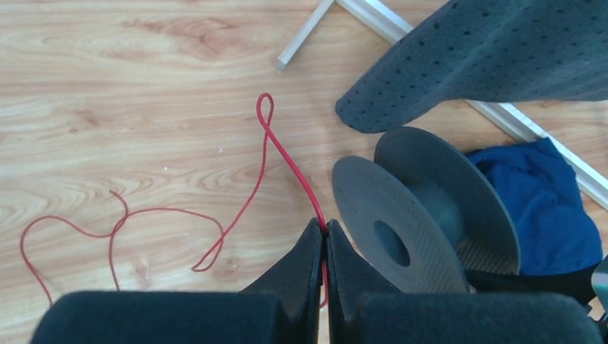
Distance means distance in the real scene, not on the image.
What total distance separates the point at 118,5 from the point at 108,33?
3.6cm

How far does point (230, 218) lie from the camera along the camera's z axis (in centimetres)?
46.0

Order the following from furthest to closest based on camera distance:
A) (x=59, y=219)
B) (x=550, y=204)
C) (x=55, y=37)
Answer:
(x=550, y=204) → (x=55, y=37) → (x=59, y=219)

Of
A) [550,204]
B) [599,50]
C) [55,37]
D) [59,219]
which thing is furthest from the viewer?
[550,204]

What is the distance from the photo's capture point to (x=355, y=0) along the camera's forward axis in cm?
51.4

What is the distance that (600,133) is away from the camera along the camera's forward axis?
61.6 centimetres

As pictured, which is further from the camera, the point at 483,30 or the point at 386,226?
the point at 386,226

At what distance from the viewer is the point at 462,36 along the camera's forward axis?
282 mm

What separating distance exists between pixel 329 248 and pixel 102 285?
1.284 ft

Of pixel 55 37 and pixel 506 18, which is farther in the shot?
pixel 55 37

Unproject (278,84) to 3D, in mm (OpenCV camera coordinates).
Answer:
(-32, -111, 500)

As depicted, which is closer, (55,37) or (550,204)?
(55,37)

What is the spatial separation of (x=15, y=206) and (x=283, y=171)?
28.0cm

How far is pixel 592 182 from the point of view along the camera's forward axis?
1.810 feet

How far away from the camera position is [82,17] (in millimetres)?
458

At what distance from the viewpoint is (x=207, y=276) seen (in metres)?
0.444

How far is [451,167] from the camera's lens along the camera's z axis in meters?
0.345

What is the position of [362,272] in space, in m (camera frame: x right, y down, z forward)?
(0.014, 0.023, 0.089)

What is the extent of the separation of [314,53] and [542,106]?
37.4cm

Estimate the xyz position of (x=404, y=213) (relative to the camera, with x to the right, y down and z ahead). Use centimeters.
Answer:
(8.6, 3.5, 33.2)

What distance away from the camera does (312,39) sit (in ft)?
1.709

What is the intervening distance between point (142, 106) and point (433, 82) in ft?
1.051

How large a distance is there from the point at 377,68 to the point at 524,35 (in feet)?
0.412
